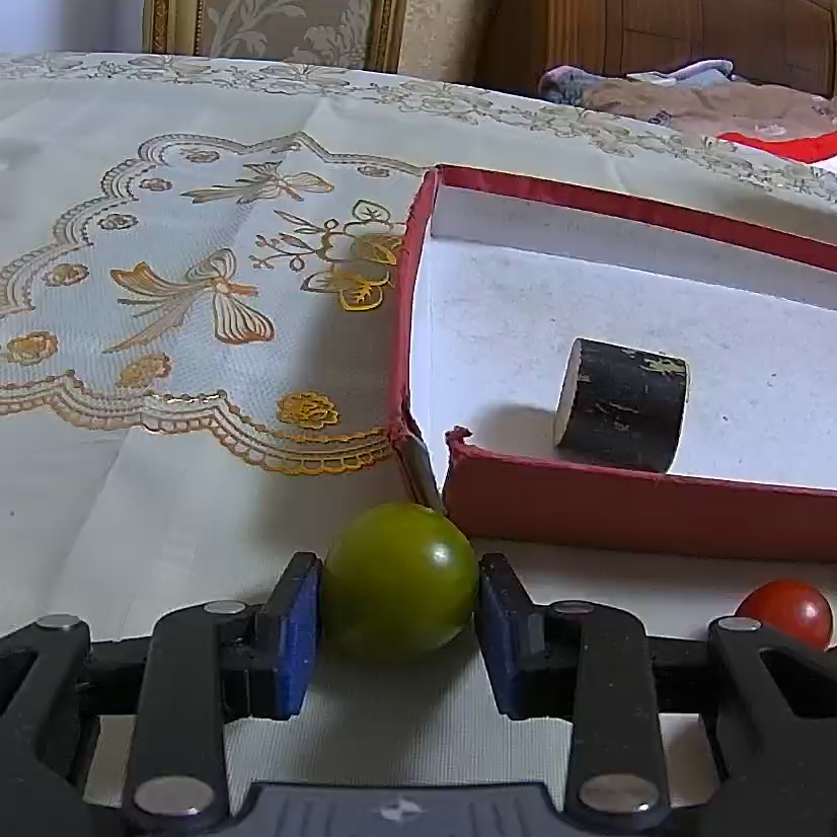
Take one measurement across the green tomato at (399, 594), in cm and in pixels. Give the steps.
True size: about 3.0 cm
Endpoints: (396, 659), (404, 502)
Apparent size = sqrt((404 - 396)^2 + (659 - 502)^2) = 157 px
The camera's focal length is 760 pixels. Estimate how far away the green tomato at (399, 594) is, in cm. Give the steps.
Distance from the camera = focal length * true size / apparent size = 760 * 3.0 / 157 = 14.5 cm
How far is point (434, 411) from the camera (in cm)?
23.5
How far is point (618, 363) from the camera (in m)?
0.210
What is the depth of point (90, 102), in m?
0.475
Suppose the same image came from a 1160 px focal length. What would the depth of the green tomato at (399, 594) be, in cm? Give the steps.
Distance from the camera = focal length * true size / apparent size = 1160 * 3.0 / 157 = 22.2 cm
